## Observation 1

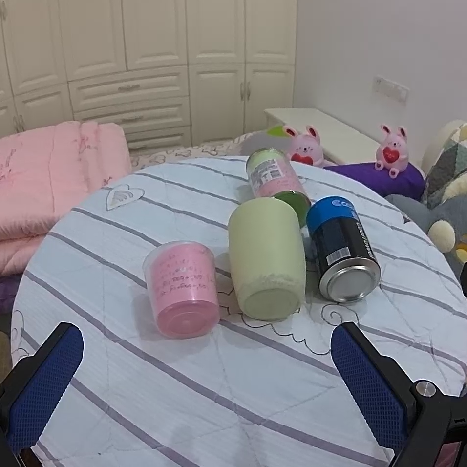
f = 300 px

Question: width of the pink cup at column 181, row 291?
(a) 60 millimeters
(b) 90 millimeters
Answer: (a)

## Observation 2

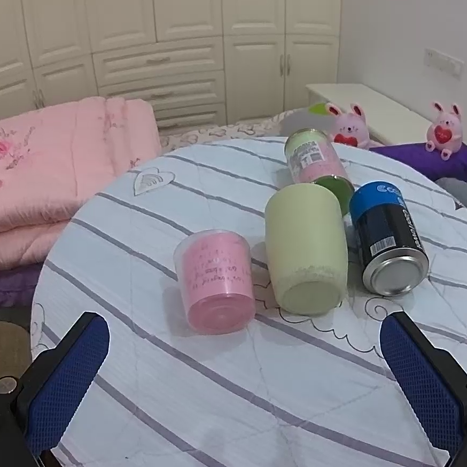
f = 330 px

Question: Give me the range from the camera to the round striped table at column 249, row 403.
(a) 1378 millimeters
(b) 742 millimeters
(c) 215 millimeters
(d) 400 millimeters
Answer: (c)

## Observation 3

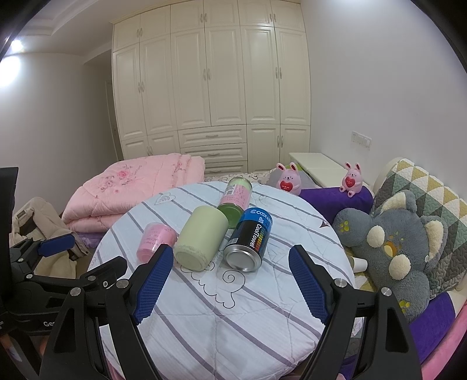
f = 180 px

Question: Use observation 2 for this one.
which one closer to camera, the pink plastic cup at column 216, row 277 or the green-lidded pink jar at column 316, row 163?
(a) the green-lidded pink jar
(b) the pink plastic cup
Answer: (b)

